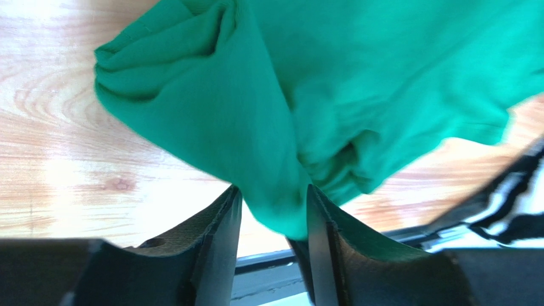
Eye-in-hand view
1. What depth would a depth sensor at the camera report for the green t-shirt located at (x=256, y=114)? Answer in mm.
140mm.
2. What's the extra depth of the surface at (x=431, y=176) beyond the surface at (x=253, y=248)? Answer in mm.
53mm.
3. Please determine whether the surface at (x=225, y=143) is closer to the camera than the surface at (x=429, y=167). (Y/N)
Y.
